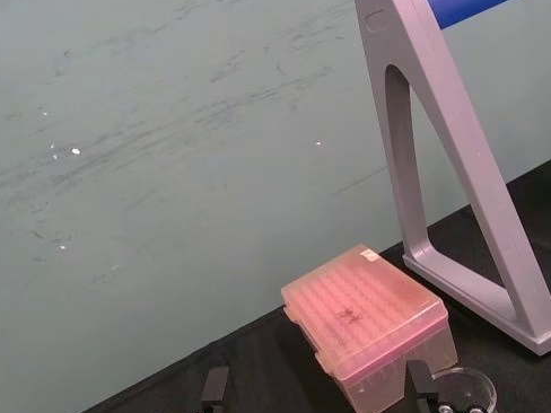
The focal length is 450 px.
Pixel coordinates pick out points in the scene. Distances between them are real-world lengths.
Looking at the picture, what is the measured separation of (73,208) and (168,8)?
306 mm

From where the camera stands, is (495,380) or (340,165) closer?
(495,380)

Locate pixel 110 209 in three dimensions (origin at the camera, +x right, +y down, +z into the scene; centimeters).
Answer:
(-23.8, 0.4, 66.1)

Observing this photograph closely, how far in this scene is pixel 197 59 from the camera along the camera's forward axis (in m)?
0.63

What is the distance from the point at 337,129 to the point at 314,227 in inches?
6.49

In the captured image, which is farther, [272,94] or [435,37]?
[272,94]

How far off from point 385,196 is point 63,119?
1.648ft

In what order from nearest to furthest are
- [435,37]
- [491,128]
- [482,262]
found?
[435,37] < [482,262] < [491,128]

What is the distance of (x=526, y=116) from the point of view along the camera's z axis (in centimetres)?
78.9

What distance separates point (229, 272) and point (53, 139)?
1.054 ft

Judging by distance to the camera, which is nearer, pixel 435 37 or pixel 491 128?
pixel 435 37

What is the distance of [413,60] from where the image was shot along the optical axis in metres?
0.26

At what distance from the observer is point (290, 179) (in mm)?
715

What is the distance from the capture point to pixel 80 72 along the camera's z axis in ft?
1.99

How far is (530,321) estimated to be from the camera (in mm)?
255

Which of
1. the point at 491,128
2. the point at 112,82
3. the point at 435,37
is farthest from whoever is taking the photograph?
the point at 491,128

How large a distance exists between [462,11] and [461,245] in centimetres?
20.6

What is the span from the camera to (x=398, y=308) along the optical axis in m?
0.27

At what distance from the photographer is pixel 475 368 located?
274 mm

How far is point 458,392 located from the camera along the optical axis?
22.4 cm

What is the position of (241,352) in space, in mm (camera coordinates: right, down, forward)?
(-31, 132, 404)

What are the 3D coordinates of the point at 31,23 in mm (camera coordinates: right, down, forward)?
(-306, -230, 579)

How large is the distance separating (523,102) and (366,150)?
316mm
